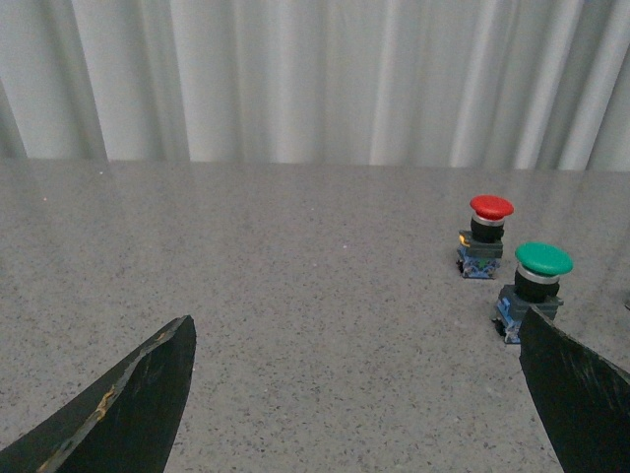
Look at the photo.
Range to the spot at pixel (x=39, y=235) (cm)? Just the number. Answer: 45.7
How far off is the spot at pixel (x=514, y=305) from whoever took this picture (cm)? Just the number. Answer: 29.7
In this image, which is closer: the spot at pixel (x=585, y=278) or the spot at pixel (x=268, y=373)? Answer: spot at pixel (x=268, y=373)
